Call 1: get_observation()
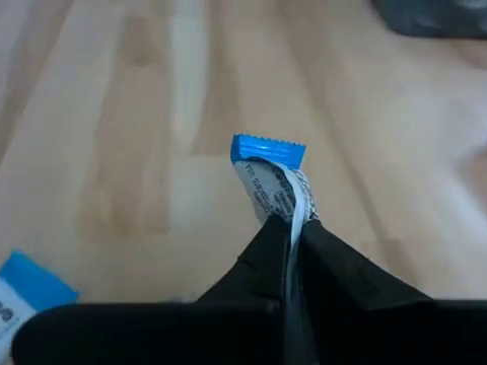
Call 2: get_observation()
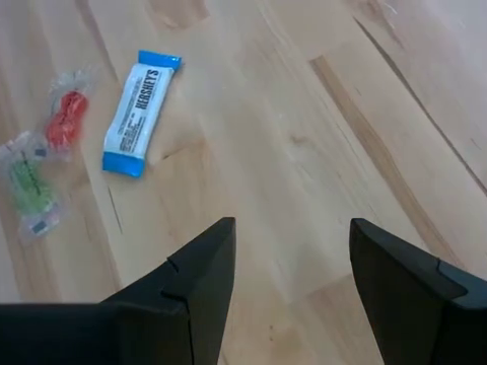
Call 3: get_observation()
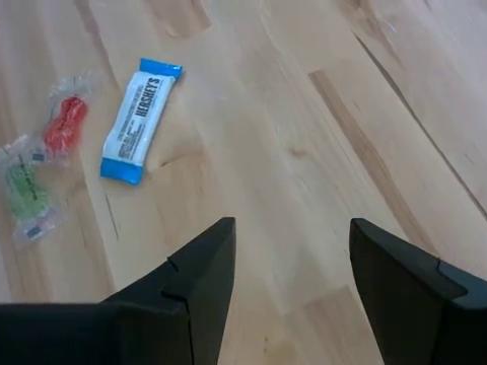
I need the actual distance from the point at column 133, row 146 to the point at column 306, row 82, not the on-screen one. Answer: Approximately 127 mm
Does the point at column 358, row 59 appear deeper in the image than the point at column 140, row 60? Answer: Nope
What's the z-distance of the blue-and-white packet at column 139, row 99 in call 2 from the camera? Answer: Approximately 240 mm
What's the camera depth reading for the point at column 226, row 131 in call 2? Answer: Approximately 228 mm
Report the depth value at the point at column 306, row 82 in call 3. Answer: Approximately 227 mm
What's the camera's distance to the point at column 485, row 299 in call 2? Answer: Approximately 57 mm
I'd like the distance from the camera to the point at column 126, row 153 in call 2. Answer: Approximately 232 mm
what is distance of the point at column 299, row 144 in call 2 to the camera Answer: Approximately 211 mm
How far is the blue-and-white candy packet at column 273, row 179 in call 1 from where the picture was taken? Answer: Approximately 110 mm
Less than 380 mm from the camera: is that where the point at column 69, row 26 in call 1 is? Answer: Yep
